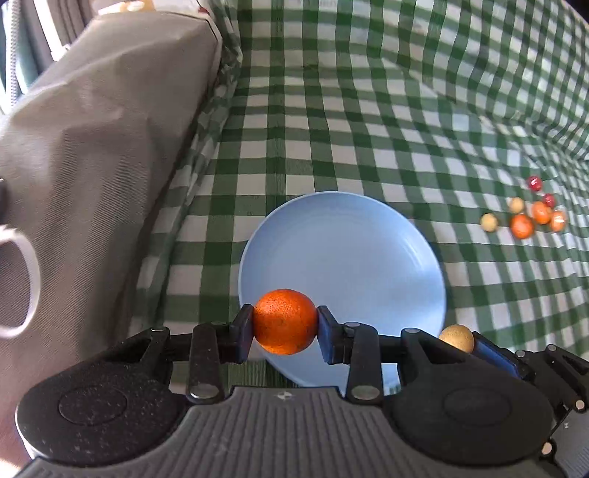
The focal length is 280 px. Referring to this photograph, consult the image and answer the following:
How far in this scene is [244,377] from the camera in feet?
0.698

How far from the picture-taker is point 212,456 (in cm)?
3.9

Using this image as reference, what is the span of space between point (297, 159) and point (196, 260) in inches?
6.91

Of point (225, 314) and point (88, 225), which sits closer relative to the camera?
point (88, 225)

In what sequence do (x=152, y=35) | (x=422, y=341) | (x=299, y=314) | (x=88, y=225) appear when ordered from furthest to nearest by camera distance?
(x=152, y=35) > (x=88, y=225) > (x=299, y=314) > (x=422, y=341)

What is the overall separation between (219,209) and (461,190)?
335 millimetres

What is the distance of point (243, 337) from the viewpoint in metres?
0.104

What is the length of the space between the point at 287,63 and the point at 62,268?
1.537 feet

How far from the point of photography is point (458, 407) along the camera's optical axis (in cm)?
4.6

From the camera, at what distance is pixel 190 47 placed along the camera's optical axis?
24.9 centimetres

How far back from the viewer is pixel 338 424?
0.161 ft

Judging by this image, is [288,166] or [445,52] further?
[445,52]

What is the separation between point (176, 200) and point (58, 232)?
147 millimetres

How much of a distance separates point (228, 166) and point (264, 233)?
118 millimetres

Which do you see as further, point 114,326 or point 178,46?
point 178,46

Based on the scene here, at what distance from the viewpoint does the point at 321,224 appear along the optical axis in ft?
0.913

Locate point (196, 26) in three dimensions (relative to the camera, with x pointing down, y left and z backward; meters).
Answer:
(-0.276, 0.114, -0.250)

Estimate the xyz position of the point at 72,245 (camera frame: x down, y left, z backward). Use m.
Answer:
(0.001, 0.138, -0.136)

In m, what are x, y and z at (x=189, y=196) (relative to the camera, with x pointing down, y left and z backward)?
(-0.052, 0.105, -0.282)

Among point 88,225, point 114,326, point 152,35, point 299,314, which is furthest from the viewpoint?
point 152,35

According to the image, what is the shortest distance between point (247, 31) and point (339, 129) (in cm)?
26.0

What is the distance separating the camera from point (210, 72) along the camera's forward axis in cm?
31.6

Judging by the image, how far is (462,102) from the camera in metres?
0.431
